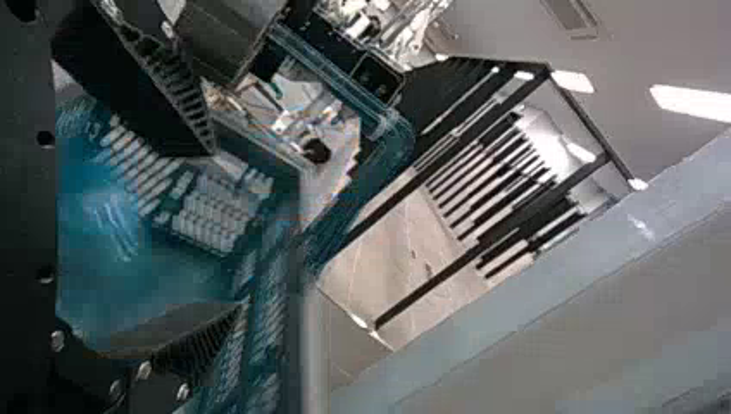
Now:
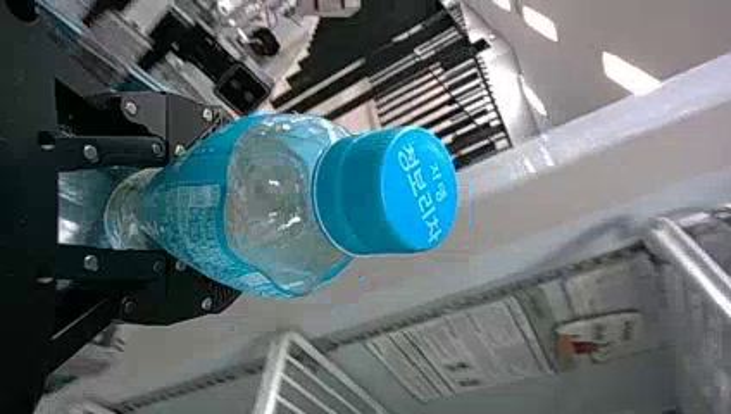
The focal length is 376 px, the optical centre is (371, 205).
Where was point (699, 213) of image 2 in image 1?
out of view
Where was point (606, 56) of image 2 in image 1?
[656, 90]
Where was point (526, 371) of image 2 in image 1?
out of view
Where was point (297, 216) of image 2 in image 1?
moved
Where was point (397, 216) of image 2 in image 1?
moved
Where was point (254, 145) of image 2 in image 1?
moved
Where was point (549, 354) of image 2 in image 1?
out of view
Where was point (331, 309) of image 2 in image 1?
[637, 369]
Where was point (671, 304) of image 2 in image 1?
out of view
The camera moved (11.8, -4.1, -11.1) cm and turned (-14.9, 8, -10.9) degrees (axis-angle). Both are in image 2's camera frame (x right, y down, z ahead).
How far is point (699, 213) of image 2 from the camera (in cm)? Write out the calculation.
Same point in image 1: out of view, so can't triangulate
Estimated depth ≈ 24.1 cm
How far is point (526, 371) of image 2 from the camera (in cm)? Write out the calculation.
Same point in image 1: out of view, so can't triangulate
Estimated depth ≈ 36.3 cm
